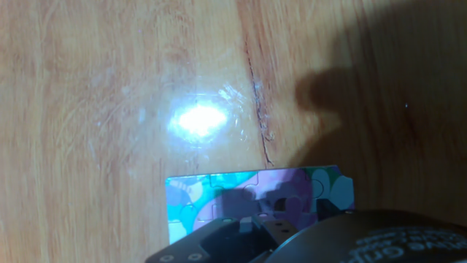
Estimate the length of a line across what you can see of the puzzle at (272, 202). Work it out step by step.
True size ≈ 12.1 cm
Opposite edges: (167, 210), (353, 196)
Apparent size = √((353 - 167)² + (210 - 196)²) = 187 px
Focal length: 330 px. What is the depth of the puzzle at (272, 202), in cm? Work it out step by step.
Distance = focal length × true size / apparent size = 330 × 12.1 / 187 = 21.4 cm
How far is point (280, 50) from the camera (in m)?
0.21
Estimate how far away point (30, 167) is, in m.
0.22
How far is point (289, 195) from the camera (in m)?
0.21
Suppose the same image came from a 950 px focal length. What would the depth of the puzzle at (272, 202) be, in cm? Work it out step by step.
Distance = focal length × true size / apparent size = 950 × 12.1 / 187 = 61.5 cm
